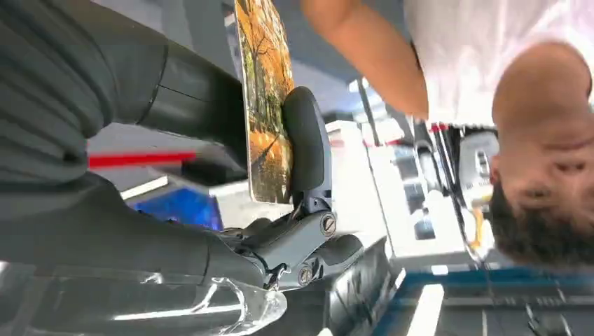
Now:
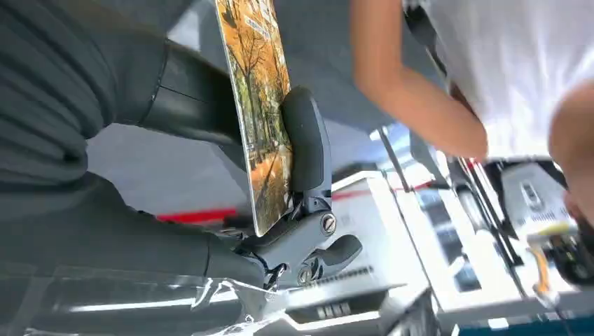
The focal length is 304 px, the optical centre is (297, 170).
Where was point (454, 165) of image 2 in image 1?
[420, 127]
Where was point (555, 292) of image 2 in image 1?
[485, 249]
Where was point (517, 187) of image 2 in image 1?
[472, 154]
